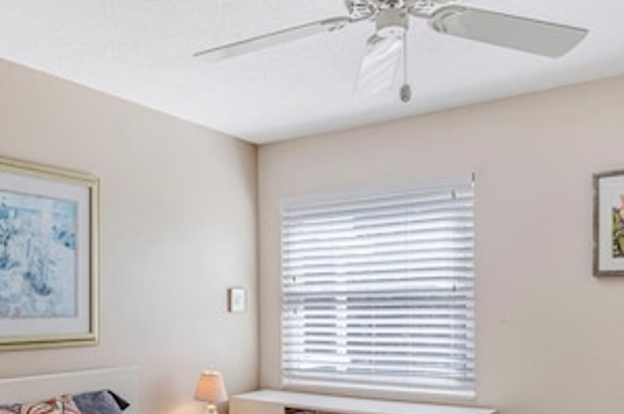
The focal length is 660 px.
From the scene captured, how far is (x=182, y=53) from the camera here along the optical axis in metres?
3.27

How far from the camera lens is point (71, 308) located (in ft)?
11.4

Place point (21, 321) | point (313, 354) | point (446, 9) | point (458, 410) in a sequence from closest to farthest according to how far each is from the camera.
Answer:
1. point (446, 9)
2. point (21, 321)
3. point (458, 410)
4. point (313, 354)

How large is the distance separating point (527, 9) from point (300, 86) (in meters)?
1.29

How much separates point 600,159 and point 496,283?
878mm

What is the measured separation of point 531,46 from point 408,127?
2063 mm

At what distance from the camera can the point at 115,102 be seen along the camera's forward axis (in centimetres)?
391

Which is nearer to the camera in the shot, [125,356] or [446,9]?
[446,9]

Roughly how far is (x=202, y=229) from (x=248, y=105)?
92 centimetres

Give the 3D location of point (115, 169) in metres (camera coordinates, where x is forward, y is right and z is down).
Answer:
(3.87, -1.16, -0.21)

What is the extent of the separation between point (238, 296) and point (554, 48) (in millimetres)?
2896

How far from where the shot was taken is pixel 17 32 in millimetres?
2975

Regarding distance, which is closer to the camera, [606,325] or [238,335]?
[606,325]

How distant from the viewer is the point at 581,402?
3.63m

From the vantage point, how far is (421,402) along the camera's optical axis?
4138mm

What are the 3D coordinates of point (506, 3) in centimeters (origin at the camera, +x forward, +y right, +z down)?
(287, 78, -81)

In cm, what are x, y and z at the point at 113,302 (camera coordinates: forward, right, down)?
(375, -117, 56)

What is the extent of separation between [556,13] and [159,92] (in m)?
2.08

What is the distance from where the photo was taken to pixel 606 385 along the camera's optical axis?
11.7 feet

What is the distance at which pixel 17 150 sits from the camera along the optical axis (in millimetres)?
3325

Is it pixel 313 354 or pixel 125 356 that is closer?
pixel 125 356

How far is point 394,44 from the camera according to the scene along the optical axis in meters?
2.45

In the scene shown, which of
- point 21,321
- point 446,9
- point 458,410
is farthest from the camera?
point 458,410
